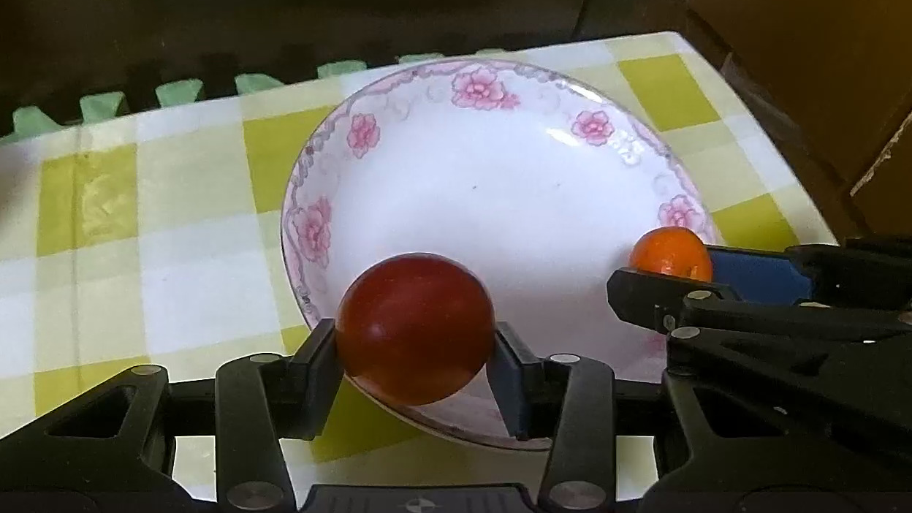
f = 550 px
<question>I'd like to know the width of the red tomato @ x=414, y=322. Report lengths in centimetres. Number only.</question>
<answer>3.7</answer>
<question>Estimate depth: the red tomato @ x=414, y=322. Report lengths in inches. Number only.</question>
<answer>4.9</answer>
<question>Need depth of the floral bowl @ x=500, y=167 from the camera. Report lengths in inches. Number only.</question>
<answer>10.1</answer>
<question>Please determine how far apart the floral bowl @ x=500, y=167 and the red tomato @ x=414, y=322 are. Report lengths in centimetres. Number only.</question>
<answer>14.5</answer>
